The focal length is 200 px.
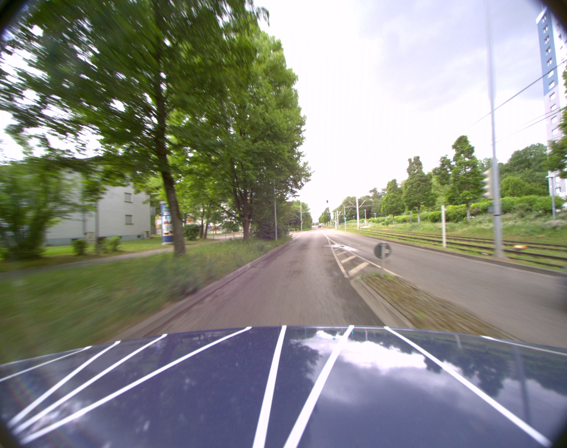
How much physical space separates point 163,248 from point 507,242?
2591 cm

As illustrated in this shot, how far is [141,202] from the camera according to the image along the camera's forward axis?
25.6 metres

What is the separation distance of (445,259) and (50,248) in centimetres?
2624

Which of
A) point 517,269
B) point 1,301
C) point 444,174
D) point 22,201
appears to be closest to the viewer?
point 1,301

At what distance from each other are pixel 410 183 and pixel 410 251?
76.8ft

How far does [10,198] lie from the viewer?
29.8 feet

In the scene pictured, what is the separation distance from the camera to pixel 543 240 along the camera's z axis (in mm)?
12608

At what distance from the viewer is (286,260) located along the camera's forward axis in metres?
9.96

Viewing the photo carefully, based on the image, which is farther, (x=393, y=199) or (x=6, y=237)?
(x=393, y=199)

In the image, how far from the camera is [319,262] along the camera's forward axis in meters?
9.34

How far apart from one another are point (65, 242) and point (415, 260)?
26.4 metres

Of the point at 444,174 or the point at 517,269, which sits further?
the point at 444,174

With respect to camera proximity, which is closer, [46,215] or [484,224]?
[46,215]

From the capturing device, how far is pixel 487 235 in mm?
17004

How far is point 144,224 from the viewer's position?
25933 mm

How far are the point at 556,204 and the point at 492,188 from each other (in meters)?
18.8

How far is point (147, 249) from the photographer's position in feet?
52.1

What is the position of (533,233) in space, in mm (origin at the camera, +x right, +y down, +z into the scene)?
(17136, 490, 13687)

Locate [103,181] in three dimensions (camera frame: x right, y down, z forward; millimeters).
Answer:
(-6868, -1682, 7532)

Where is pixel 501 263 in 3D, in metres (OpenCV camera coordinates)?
(7.84, 1.34, 7.21)

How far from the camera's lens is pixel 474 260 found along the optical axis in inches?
308

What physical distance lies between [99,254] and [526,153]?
125 metres

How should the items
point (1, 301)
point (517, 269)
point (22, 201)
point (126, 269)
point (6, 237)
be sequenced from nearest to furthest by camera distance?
point (1, 301), point (517, 269), point (126, 269), point (22, 201), point (6, 237)
